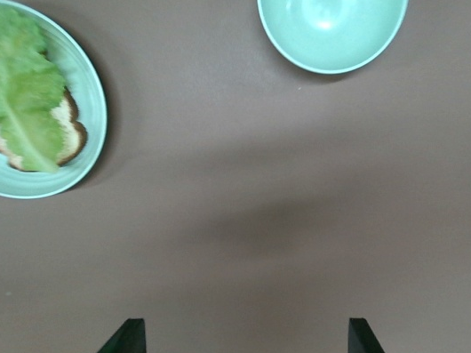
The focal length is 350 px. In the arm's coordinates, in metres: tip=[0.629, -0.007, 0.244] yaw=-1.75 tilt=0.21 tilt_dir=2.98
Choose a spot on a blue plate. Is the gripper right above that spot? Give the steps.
Blue plate: at (332, 25)
Where the gripper would land: (259, 186)
Offset right in the picture ≈ 0.078 m
Offset up in the picture ≈ 0.171 m
Picture right, in the arm's axes = (cos(yaw), sin(yaw)) = (cos(-1.75), sin(-1.75)) = (-0.178, -0.984)
Picture up, in the arm's axes = (-sin(yaw), cos(yaw)) = (0.984, -0.178)
Move = offset right · picture right + offset up · picture up = 0.078 · (-0.178, -0.984) + 0.171 · (0.984, -0.178) = (0.154, -0.107) m
Target = tip + move = (0.629, -0.007) + (0.154, -0.107) = (0.783, -0.114) m
Distance to move = √(0.154² + (-0.107)²) = 0.188 m
Lined up (within 0.02 m)? 0.188 ≥ 0.02, so no
